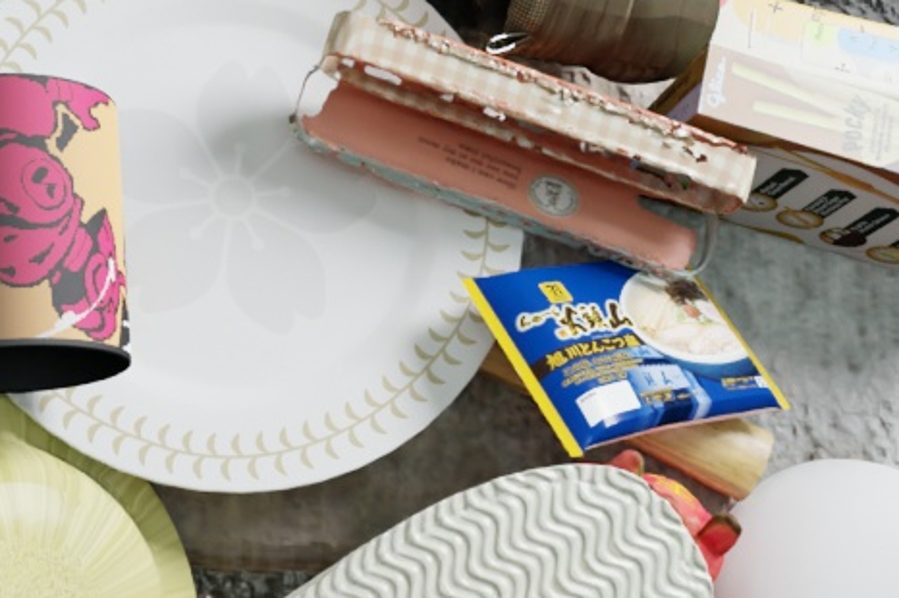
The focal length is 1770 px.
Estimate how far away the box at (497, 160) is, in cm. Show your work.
Edge pixels: (316, 65), (728, 213)
Real span: about 17.7 cm
Span in the image = sqrt((728 - 316)^2 + (213 - 65)^2) = 438 px
Distance from the camera = focal length * real span / span in the image = 1770 * 17.7 / 438 = 71.5 cm
